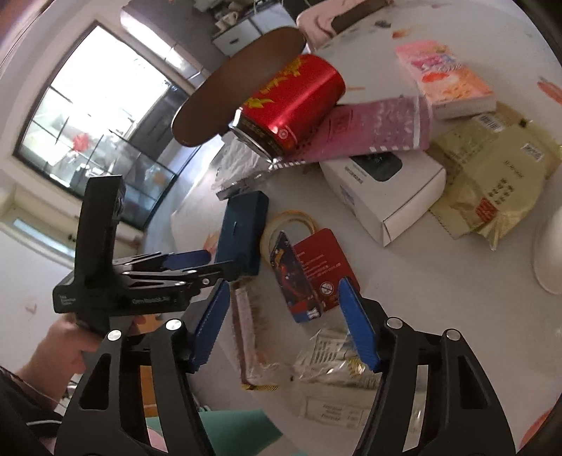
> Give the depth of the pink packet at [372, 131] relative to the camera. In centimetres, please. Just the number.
15.7
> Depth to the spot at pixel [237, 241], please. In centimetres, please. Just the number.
21.6
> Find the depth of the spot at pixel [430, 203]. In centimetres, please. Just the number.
14.3
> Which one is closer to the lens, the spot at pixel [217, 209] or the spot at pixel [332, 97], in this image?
spot at pixel [332, 97]
